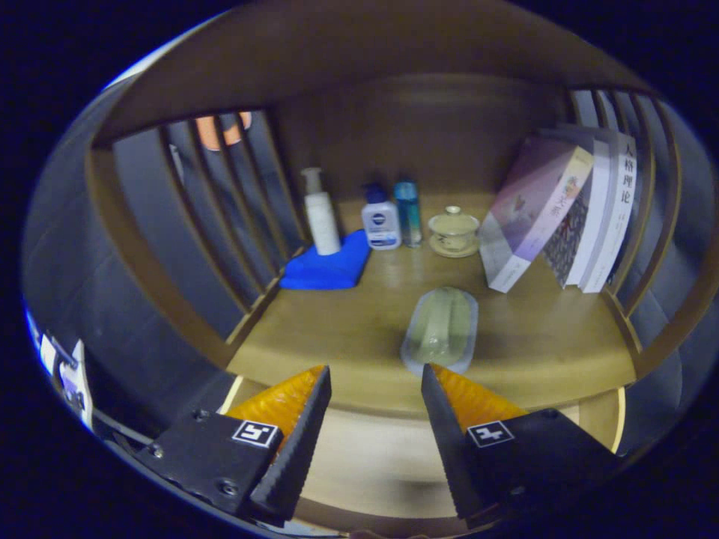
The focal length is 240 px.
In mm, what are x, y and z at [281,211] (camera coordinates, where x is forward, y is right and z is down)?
(428, -148, -125)

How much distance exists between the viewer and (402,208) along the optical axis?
38.1 centimetres

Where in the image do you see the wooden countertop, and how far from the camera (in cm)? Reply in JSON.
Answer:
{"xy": [554, 337], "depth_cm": 19.8}

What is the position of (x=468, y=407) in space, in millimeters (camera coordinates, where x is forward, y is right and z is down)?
(81, 46, 71)

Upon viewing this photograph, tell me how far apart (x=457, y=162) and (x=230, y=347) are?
46.9 cm

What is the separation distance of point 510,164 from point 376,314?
1.134 feet

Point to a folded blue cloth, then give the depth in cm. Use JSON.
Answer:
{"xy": [326, 270], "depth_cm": 37.4}

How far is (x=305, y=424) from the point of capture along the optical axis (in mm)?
78

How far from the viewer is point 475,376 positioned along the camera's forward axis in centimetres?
19.7

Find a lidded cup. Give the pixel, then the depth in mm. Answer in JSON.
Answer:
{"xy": [454, 233], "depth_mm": 334}

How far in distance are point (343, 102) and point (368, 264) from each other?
0.327 meters

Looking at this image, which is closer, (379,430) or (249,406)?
(249,406)

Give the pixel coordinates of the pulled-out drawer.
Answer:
(367, 457)

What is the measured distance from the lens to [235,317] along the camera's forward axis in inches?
12.83

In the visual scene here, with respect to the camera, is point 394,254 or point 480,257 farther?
point 394,254

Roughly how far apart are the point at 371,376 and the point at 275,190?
0.382 metres

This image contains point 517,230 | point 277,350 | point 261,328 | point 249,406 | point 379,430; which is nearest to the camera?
point 249,406

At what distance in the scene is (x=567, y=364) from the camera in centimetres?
16.3

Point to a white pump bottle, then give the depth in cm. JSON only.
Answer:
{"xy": [320, 212], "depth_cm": 40.9}

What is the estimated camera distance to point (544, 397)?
0.477 ft

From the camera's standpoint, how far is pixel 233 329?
12.43 inches

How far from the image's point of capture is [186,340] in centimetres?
21.6
